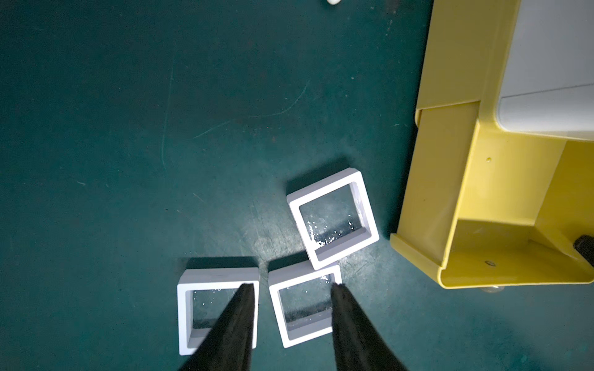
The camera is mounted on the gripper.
In this image, the depth of the surface at (376, 262) is roughly 22.4 cm.
In terms of distance to the camera, between the surface at (74, 194) and the surface at (399, 324) the larger belongs to the surface at (399, 324).
The 3D distance between the surface at (401, 168) and the surface at (125, 79) comes to 24.6 cm.
Measured point to point, the surface at (399, 324) and the surface at (319, 204) are 17.7 cm apart.
The depth of the surface at (319, 204) is 19.9 cm.
The camera is separated from the surface at (125, 79) by 15.5 cm.
Relative to the camera, the surface at (401, 168) sits at a depth of 20.7 cm.
